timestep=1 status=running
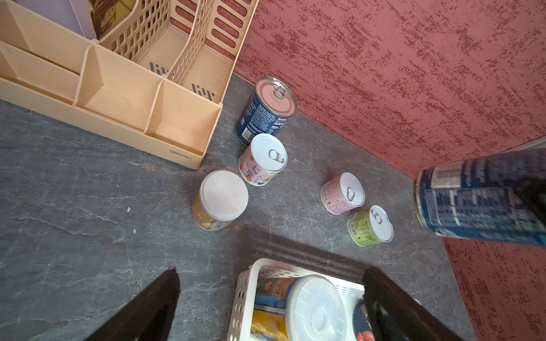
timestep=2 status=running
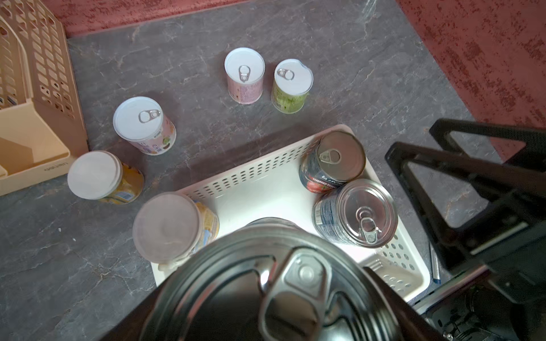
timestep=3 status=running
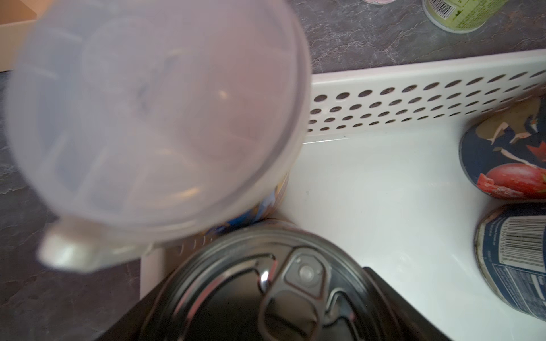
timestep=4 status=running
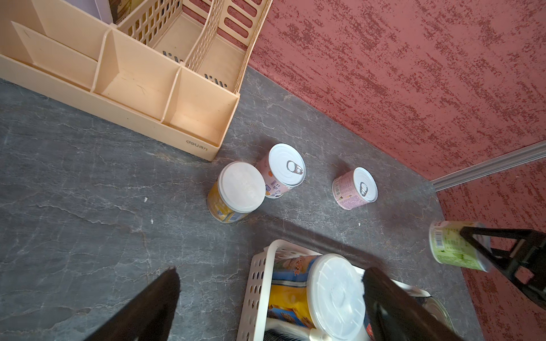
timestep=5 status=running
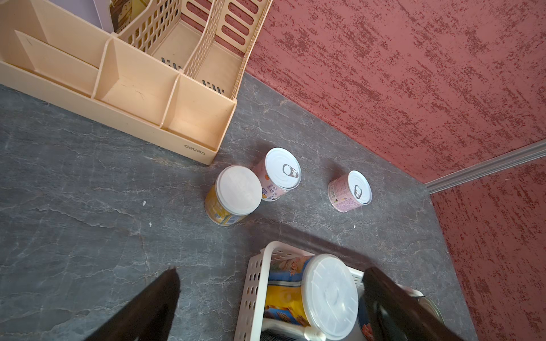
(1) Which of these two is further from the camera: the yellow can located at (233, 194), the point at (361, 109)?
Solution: the point at (361, 109)
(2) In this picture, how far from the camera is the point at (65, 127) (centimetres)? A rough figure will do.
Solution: 25 cm
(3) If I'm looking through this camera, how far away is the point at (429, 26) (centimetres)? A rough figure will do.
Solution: 39 cm
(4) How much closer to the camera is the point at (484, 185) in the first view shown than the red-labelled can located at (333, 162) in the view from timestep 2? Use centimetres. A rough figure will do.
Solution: 10 cm
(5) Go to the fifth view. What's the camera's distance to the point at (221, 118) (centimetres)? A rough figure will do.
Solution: 31 cm
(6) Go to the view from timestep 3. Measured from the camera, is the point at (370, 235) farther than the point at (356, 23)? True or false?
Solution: false
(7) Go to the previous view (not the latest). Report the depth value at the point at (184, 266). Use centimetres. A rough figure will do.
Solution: 25 cm
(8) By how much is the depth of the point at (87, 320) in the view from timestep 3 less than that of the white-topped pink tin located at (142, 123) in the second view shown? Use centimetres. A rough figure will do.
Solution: 15 cm
